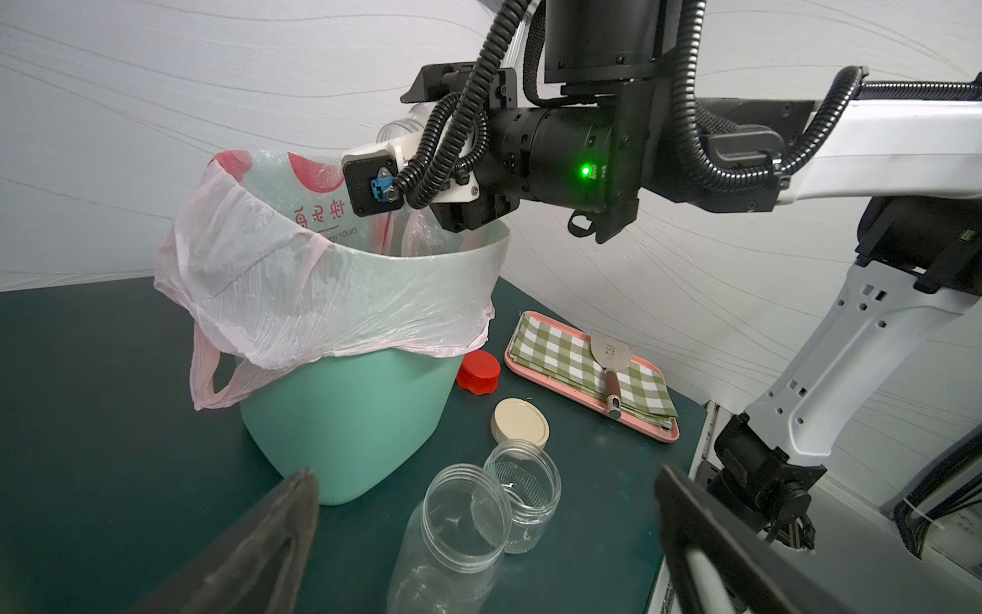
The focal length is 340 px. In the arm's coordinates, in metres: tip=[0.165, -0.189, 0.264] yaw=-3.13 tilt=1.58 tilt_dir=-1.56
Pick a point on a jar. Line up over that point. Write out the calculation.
Jar: at (445, 576)
Going straight down, the gripper lands: below the picture
Error right in the picture ≈ 0.021 m
Error up in the picture ≈ 0.058 m
Picture right, in the arm's axes = (cos(yaw), sin(yaw)) = (cos(-3.13), sin(-3.13)) = (-1.000, -0.012)
Picture up, in the arm's axes = (-sin(yaw), cos(yaw)) = (0.012, -1.000)
Move = error right * picture right + error up * picture up = 0.021 * (-1.000, -0.012) + 0.058 * (0.012, -1.000) = (-0.020, -0.058) m
Target = tip + move = (0.165, -0.189) + (-0.020, -0.058) = (0.145, -0.247) m
Length of the move = sqrt((-0.020)^2 + (-0.058)^2) = 0.061 m
Lined up already (within 0.02 m)? 0.061 >= 0.02, so no
